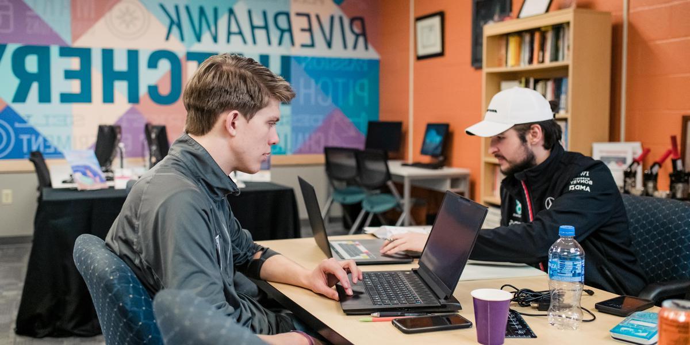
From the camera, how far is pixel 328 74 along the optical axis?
22.4ft

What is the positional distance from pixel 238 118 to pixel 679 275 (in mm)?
1599

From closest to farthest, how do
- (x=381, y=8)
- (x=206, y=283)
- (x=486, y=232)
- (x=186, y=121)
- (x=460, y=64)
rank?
(x=206, y=283) → (x=186, y=121) → (x=486, y=232) → (x=460, y=64) → (x=381, y=8)

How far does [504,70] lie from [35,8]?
4.17 m

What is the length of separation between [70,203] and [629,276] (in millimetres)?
2750

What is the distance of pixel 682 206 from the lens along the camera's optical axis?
2197mm

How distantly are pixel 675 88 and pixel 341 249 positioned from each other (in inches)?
95.4

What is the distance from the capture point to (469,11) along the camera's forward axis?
5.50 metres

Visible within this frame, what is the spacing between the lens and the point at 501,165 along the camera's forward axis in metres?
2.45

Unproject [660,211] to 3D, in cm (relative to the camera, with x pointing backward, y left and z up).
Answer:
(-225, -111, -14)

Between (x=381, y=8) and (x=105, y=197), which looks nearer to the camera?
(x=105, y=197)

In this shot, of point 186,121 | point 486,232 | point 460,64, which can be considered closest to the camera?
point 186,121

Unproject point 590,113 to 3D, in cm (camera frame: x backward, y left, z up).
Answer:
(-396, -152, 36)

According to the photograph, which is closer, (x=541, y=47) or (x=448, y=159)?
(x=541, y=47)

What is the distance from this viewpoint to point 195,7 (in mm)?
6312

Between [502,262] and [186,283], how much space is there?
45.7 inches

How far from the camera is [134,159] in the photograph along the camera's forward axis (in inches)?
241

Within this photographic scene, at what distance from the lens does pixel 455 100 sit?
5758 mm

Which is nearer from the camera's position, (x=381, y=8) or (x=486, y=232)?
(x=486, y=232)

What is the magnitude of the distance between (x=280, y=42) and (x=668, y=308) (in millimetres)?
5848

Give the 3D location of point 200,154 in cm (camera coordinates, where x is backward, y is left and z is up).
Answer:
(-151, 34, 4)

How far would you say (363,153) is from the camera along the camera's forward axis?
5500mm

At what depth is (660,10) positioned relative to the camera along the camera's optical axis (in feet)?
12.1
